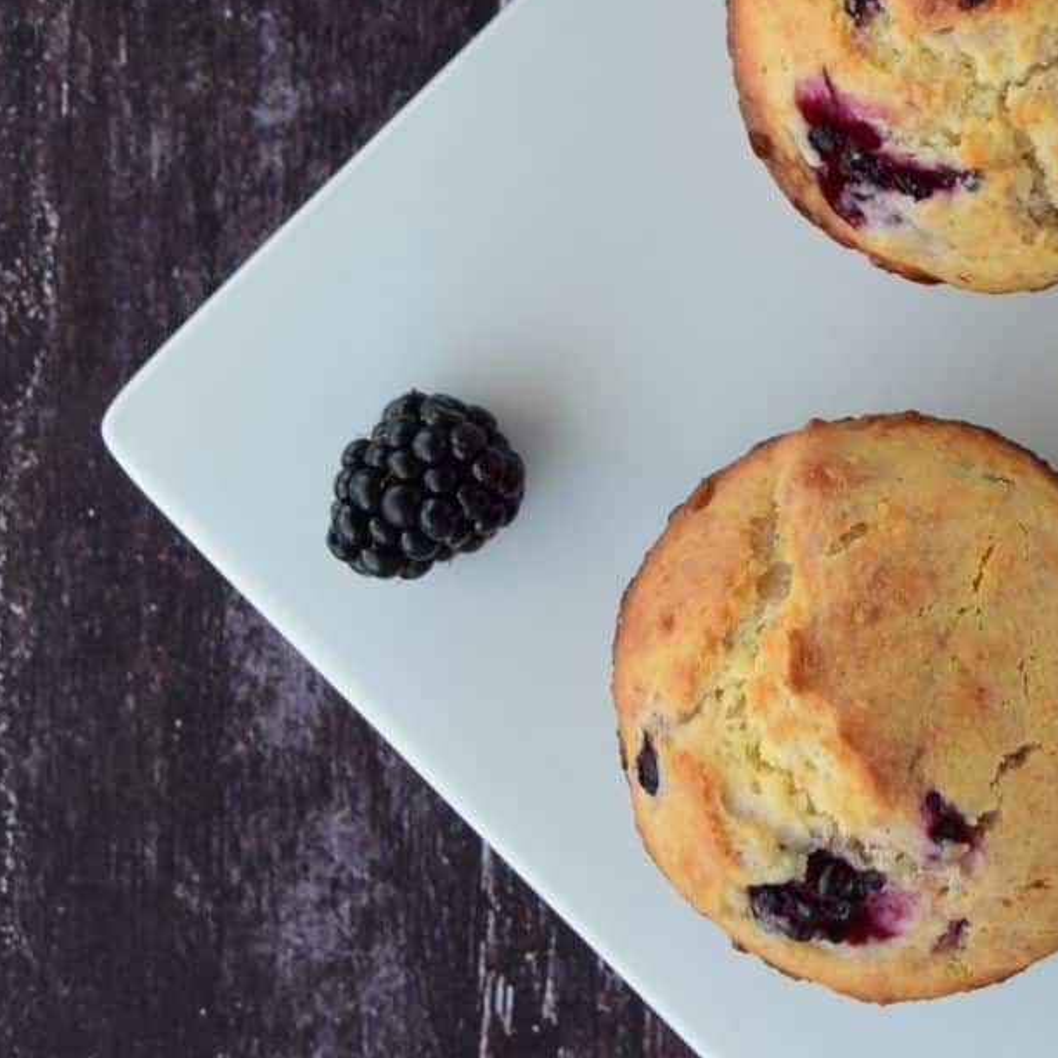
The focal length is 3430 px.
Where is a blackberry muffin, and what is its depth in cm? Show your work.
Location: (892, 705)
Endpoints: (785, 435), (1005, 975)
Apparent span = √((1005 − 785)² + (975 − 435)²) = 583 px
True span ≈ 6.7 cm
Depth = focal length × true span ÷ apparent span = 3430 × 6.7 ÷ 583 = 39.4 cm
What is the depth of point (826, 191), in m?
0.40
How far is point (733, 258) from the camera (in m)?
0.42
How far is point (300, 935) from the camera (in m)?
0.45
